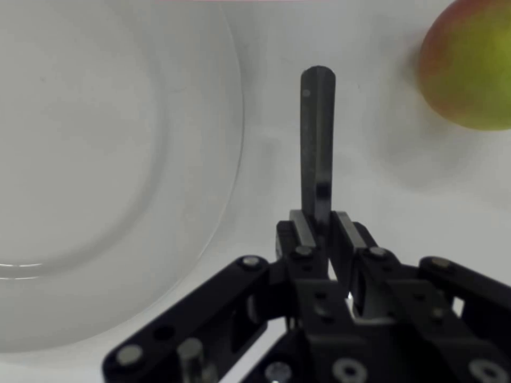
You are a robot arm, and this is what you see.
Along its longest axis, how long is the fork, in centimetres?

6.9 cm.

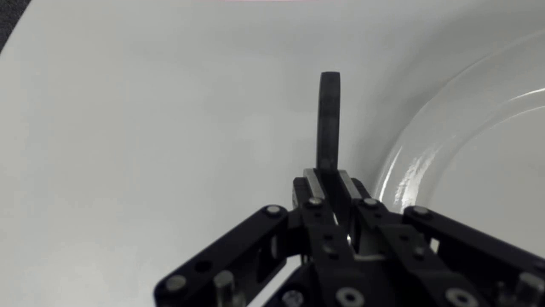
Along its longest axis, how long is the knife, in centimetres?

5.6 cm.

